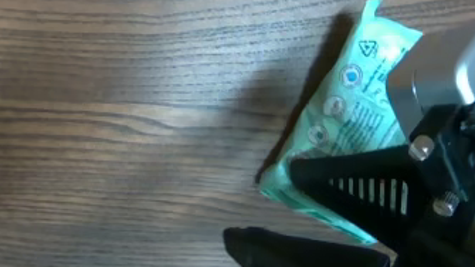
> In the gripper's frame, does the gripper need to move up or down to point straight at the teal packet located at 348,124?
It's down in the gripper's frame.
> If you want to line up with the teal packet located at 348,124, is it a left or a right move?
I'm going with right.
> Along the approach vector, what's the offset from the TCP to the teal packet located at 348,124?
Roughly 14.4 cm.
